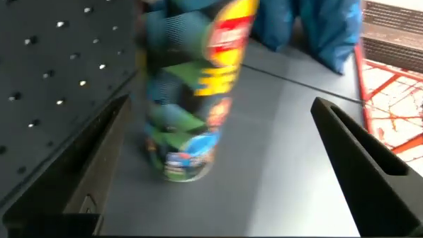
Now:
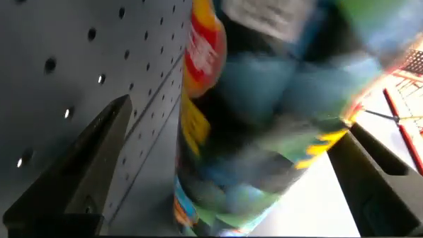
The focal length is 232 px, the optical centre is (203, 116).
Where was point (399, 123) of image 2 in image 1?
[364, 107]
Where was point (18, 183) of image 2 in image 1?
[46, 85]
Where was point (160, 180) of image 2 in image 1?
[143, 127]
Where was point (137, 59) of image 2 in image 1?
[124, 33]
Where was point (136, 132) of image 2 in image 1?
[126, 87]
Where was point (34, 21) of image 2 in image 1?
[58, 1]
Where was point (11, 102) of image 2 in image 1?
[46, 39]
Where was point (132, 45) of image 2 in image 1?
[119, 23]
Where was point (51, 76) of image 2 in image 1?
[66, 31]
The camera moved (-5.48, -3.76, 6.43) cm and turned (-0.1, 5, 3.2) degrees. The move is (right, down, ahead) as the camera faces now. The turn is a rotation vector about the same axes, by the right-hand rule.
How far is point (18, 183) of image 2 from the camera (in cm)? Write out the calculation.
Match in image 1: (46, 85)
Lens distortion: small
Without the rotation = (46, 85) rotated by (0.1, -5, -3.2) degrees = (13, 92)
Parallax in y = 92 - 183 = -91 px
Pixels from centre = 92 - 116 = -24 px
Depth = (focal length * move down - pixels from centre * move ahead) / parallax = (232 * (-3.76) - (-24) * 6.43) / (-91) = (-872.32 - (-154.32)) / (-91) = -718 / (-91) = 7.9 cm
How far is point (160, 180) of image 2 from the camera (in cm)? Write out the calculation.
Match in image 1: (143, 127)
Lens distortion: small
Without the rotation = (143, 127) rotated by (0.1, -5, -3.2) degrees = (122, 131)
Parallax in y = 131 - 180 = -49 px
Pixels from centre = 131 - 116 = 15 px
Depth = (focal length * move down - pixels from centre * move ahead) / parallax = (232 * (-3.76) - 15 * 6.43) / (-49) = (-872.32 - 96.45) / (-49) = -968.77 / (-49) = 19.8 cm
